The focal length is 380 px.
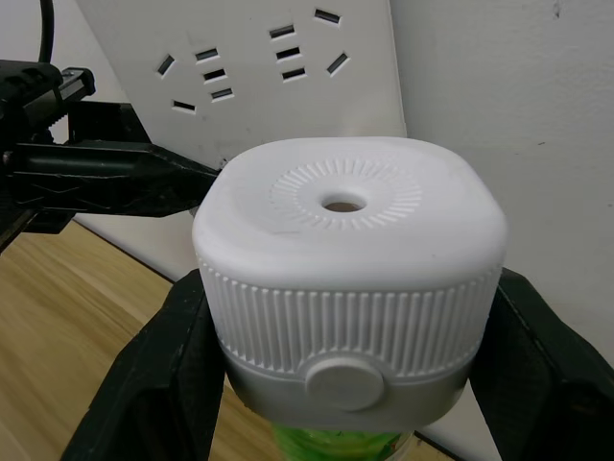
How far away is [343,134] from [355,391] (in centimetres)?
8.2

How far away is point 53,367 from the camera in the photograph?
0.368 meters

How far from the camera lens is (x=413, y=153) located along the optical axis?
87mm

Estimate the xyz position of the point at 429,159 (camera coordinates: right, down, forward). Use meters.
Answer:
(0.027, -0.015, 0.084)

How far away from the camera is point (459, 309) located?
0.061 m

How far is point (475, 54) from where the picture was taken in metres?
0.115

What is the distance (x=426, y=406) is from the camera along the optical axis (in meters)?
0.070

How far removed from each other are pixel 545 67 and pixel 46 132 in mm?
169

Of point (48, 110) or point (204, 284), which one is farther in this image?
point (48, 110)

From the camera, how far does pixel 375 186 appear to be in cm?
7.7

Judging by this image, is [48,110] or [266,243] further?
[48,110]

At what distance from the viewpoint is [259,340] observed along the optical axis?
6.4cm

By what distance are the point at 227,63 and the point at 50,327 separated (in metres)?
0.419

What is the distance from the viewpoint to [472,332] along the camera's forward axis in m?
0.066

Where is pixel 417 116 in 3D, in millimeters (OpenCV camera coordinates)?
(40, -40, 135)

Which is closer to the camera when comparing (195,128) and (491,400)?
(491,400)

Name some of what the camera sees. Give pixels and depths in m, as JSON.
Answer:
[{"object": "white mosquito repellent heater", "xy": [351, 279], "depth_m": 0.057}]

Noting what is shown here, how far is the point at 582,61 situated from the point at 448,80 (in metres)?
0.036
